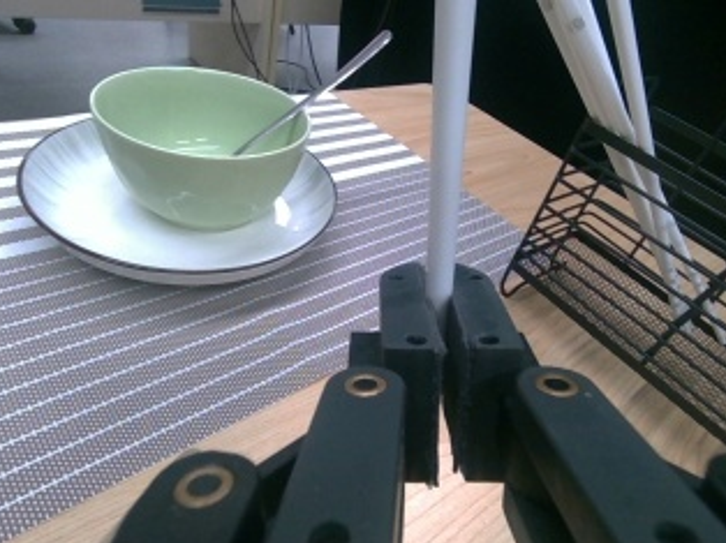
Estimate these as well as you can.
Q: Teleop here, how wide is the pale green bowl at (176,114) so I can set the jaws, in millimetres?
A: 102
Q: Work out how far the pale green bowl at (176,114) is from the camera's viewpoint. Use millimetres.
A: 330
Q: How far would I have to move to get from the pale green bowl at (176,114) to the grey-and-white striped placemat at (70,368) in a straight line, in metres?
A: 0.181
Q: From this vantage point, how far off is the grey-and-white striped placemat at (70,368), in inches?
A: 9.0
